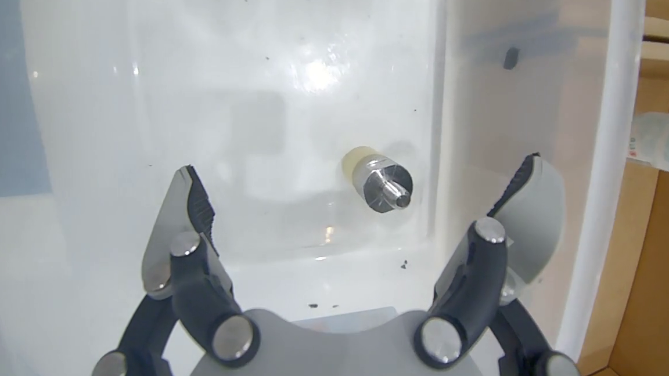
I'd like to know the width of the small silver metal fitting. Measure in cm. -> Best guess: 2.3 cm.
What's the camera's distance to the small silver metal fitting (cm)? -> Roughly 12.8 cm from the viewpoint.
